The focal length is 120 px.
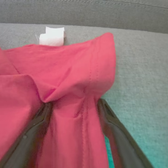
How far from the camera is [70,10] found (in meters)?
0.255

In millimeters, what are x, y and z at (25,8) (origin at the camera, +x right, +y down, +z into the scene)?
(-129, -168, 252)

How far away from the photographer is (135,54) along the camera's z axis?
125 millimetres

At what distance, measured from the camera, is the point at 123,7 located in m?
0.253

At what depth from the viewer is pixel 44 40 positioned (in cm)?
14.1

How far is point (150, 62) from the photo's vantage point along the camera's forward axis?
0.120 m

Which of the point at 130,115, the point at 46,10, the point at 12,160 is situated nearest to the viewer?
the point at 12,160

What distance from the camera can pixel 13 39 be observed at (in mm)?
143

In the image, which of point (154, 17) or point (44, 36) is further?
point (154, 17)

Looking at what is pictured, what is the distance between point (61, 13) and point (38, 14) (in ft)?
0.170

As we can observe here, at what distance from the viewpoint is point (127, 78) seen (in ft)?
0.358

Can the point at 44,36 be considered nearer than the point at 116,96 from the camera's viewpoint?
No

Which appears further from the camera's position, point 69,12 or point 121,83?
point 69,12

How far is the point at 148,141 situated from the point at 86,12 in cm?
26.3

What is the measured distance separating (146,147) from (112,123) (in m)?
0.032

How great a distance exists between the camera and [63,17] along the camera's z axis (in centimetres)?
26.2

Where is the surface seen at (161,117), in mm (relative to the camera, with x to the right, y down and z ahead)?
(61, 26, 93)

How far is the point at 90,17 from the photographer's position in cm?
26.1

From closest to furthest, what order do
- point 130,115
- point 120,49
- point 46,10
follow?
point 130,115 < point 120,49 < point 46,10

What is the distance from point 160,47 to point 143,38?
0.067ft

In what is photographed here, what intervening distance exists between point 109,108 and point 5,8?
0.318m

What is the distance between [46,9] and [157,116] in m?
0.284

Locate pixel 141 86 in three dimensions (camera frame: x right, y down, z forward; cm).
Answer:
(5.0, 0.3, 10.5)
